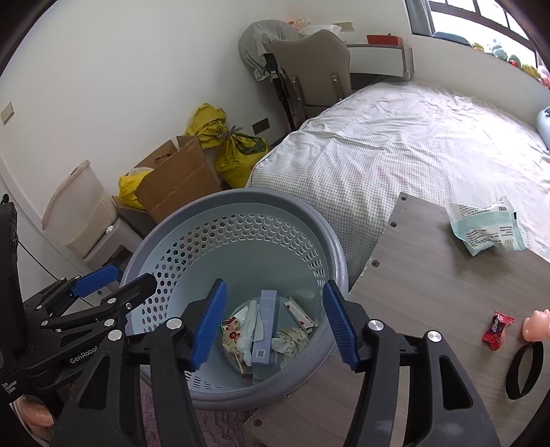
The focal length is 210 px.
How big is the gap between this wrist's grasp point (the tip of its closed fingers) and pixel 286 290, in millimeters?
280

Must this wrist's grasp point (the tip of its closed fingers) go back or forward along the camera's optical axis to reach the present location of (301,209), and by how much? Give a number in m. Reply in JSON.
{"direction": "forward", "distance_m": 0.103}

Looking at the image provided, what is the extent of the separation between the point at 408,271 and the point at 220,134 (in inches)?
47.83

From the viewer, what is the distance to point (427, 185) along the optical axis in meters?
0.352

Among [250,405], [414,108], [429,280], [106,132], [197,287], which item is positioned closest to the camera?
[250,405]

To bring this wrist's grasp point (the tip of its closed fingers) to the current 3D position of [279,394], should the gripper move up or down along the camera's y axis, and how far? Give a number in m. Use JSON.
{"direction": "down", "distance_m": 0.083}

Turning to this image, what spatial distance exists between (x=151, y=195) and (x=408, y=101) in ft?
4.010

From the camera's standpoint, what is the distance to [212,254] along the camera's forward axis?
1.120 ft

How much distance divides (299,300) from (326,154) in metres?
0.352

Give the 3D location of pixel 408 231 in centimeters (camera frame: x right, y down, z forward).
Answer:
(14.7, 0.2, 20.0)

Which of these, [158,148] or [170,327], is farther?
[158,148]

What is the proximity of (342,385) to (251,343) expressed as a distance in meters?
0.246

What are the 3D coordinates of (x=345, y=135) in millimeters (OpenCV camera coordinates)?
(204, -272, 544)

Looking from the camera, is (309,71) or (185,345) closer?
(185,345)

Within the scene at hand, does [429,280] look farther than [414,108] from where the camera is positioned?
No

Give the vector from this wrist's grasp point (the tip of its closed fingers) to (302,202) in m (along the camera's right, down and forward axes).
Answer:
(0.030, -0.068, 0.112)

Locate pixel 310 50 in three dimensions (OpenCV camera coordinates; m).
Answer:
(0.182, -0.935, 0.792)

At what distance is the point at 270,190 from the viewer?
268 mm

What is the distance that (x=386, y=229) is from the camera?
211mm

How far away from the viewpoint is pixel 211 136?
1.113m

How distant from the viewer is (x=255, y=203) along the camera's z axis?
0.282m

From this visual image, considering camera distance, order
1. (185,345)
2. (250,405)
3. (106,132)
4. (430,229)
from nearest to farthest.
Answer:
(185,345), (250,405), (430,229), (106,132)

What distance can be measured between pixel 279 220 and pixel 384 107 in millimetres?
742

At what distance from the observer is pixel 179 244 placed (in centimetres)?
29.5

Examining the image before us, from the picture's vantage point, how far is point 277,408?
4.92 inches

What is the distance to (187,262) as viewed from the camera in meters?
0.316

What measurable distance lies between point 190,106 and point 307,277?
48.77 inches
